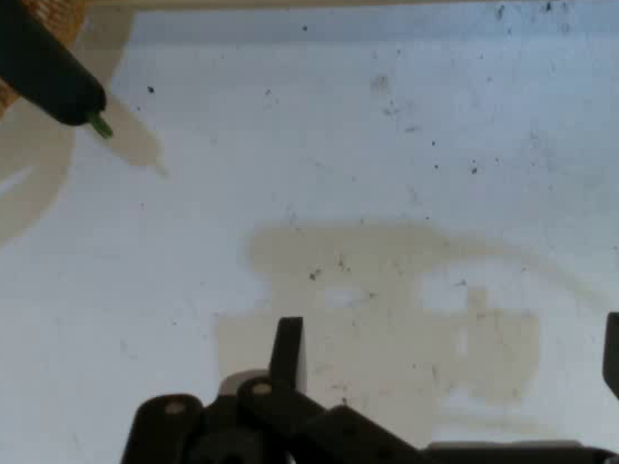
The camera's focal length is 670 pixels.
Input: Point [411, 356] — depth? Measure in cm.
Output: 33.1 cm.
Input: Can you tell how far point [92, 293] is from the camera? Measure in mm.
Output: 351 mm.
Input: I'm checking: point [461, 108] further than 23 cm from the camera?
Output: Yes.
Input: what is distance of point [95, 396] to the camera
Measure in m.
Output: 0.364 m.
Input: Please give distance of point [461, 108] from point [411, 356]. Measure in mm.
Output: 122 mm.
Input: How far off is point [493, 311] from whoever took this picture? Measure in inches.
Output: 12.6 in.
